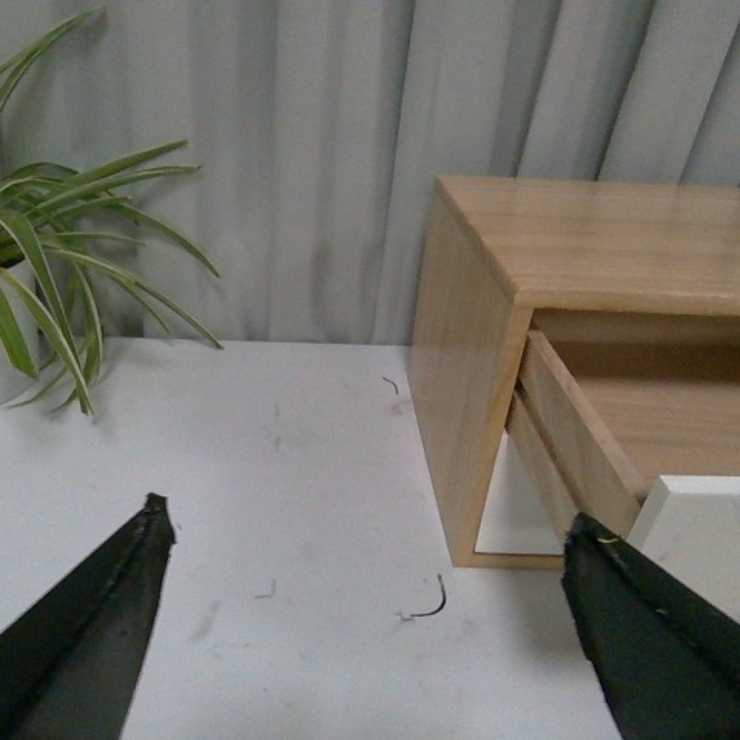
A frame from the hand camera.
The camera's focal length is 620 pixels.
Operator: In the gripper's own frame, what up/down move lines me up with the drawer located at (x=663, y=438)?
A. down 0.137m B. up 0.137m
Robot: A
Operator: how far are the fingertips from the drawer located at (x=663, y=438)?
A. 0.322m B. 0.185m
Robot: A
